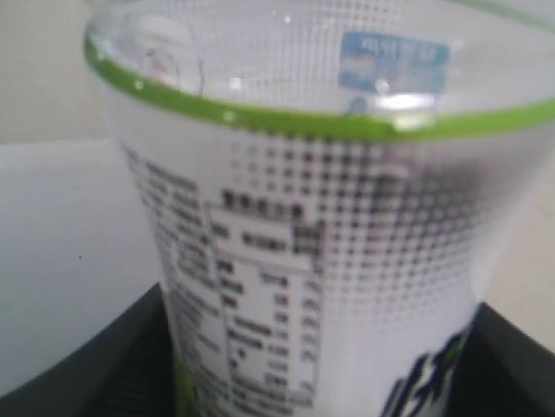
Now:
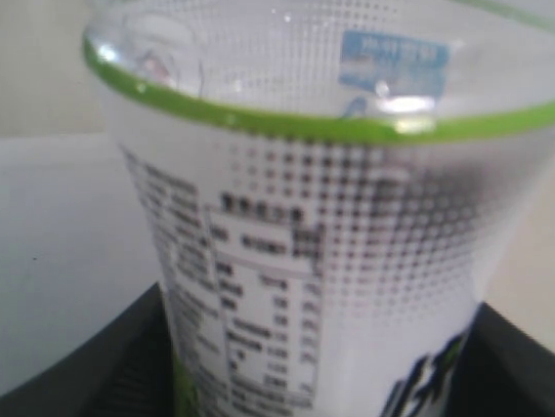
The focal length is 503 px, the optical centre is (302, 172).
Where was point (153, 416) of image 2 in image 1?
on the gripper
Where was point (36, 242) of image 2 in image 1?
[61, 244]
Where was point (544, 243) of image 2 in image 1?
out of view
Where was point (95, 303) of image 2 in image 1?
[117, 304]
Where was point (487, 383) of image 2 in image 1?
on the gripper
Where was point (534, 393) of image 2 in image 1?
on the gripper
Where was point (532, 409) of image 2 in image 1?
on the gripper
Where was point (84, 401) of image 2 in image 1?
on the gripper
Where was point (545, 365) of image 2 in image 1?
on the gripper
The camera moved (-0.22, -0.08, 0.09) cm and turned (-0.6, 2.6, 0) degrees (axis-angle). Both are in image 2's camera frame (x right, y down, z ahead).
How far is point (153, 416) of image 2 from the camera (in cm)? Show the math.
In image 1: it moves with the camera, so can't triangulate
Depth by eye ≈ 9.5 cm
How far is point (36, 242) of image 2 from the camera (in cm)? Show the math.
In image 1: (61, 244)
Lens distortion: small
Corrected for the turn = (61, 244) rotated by (0.6, -2.6, 0) degrees = (33, 240)
Parallax in x = 33 − 36 = -3 px, too small to triangulate
Depth by eye ≈ 24.3 cm
